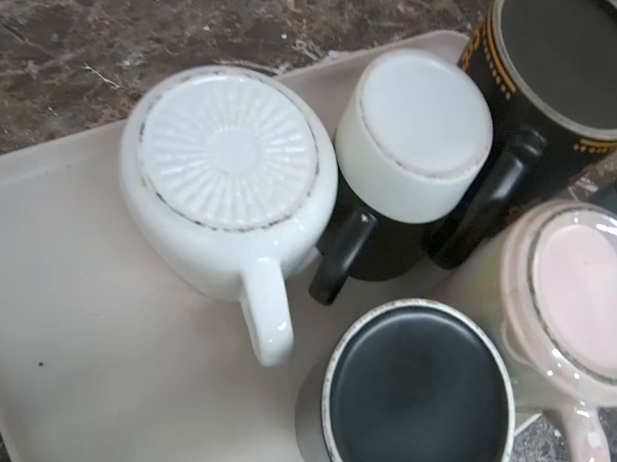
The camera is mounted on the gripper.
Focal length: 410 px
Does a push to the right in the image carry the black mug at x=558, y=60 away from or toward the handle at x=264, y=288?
away from
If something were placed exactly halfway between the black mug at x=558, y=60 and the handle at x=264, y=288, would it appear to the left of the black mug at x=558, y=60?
yes
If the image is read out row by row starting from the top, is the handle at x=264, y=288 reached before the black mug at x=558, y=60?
no
